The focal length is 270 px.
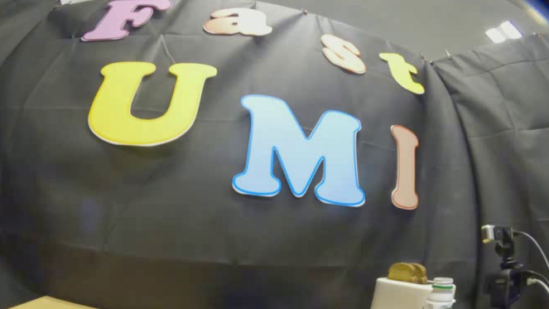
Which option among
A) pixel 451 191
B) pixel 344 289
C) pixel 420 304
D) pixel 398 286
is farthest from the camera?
pixel 451 191

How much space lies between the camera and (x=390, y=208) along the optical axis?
0.77 metres

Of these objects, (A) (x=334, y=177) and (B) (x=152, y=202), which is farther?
(A) (x=334, y=177)

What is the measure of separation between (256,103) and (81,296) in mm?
797

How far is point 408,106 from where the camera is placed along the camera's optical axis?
3.246 feet

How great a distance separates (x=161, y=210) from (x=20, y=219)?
43.0 cm

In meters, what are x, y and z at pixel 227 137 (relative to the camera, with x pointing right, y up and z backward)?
(-0.126, 0.056, -0.716)

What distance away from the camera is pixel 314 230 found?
0.67 metres

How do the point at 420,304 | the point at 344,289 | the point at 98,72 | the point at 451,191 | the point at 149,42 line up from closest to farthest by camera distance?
the point at 420,304 → the point at 344,289 → the point at 98,72 → the point at 149,42 → the point at 451,191

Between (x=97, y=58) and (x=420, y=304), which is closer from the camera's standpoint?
(x=420, y=304)

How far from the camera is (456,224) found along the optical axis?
83.3cm

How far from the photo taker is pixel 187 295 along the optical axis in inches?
20.78

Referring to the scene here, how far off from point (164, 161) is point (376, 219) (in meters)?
0.63

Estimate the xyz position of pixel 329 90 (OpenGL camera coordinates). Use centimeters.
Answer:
(19.2, 25.7, -88.7)

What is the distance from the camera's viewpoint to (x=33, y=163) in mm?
512

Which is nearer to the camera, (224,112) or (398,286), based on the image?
(398,286)

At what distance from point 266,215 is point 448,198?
74.4 centimetres

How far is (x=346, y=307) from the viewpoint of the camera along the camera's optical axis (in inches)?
24.21

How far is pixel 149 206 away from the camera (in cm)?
58.5

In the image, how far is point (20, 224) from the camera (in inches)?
17.45

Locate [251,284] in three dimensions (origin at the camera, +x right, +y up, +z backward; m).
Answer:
(-0.049, -0.360, -0.576)

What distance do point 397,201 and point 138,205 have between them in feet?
2.52

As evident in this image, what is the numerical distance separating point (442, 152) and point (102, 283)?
50.86 inches
